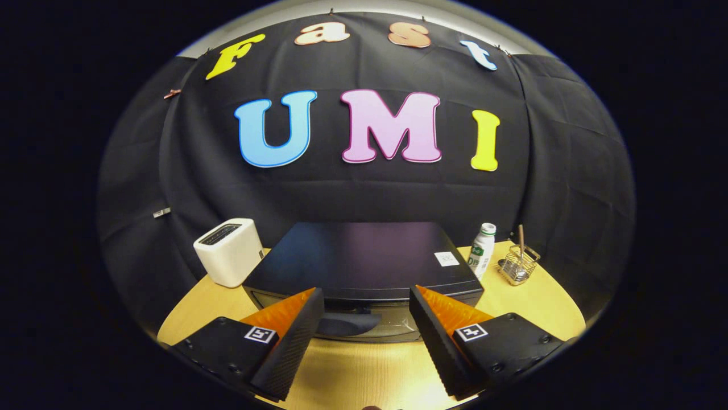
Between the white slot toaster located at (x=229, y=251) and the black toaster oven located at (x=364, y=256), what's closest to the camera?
black toaster oven
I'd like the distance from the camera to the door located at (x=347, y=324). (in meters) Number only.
0.165
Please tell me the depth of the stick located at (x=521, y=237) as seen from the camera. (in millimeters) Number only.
427
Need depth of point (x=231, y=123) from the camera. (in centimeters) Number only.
50.0
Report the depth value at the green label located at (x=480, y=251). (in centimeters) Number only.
38.5
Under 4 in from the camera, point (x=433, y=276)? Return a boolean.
False
